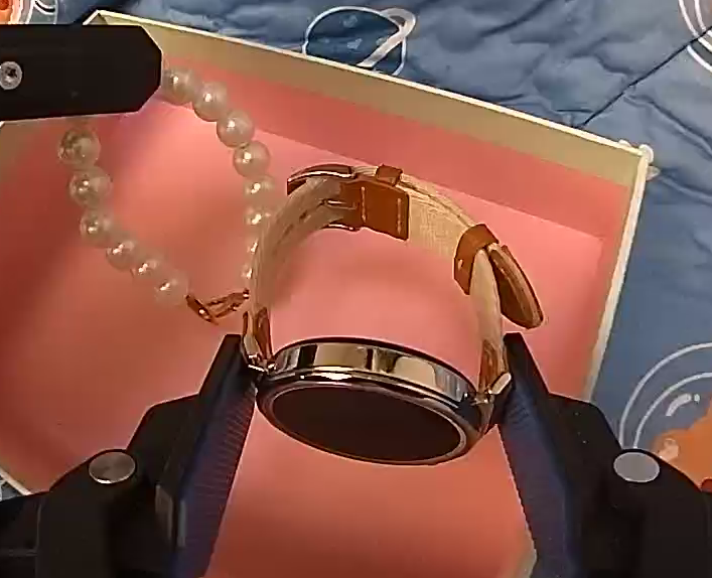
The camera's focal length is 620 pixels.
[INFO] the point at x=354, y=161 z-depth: 21.9 cm
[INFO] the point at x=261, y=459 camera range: 18.0 cm
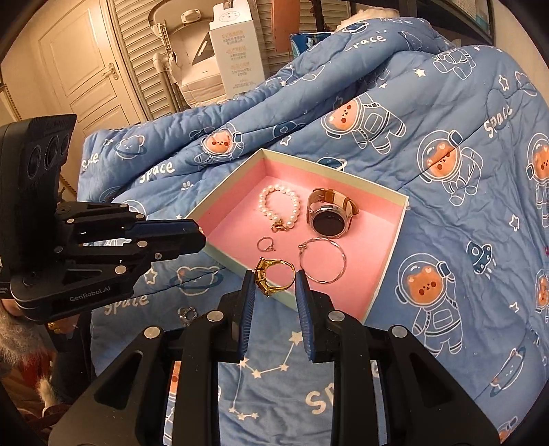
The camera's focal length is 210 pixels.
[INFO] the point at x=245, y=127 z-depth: 29.8 cm
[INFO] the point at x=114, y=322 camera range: 18.0 cm
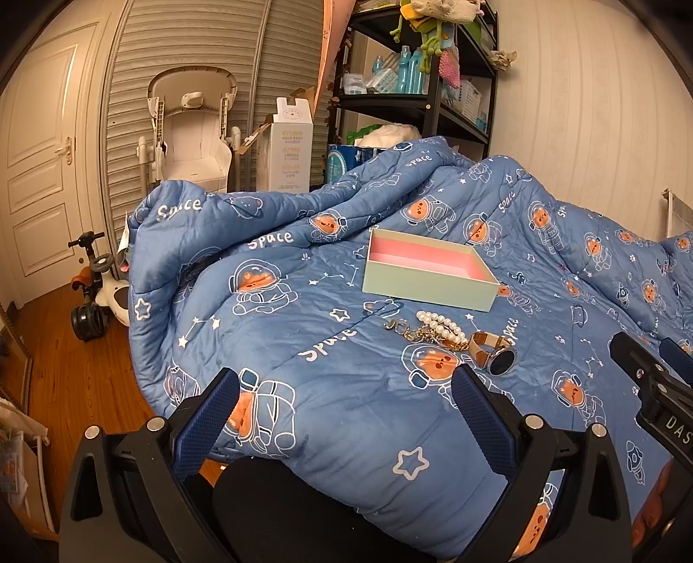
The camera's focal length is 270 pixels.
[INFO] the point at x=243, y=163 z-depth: 124.7 cm
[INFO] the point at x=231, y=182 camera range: 119.1 cm
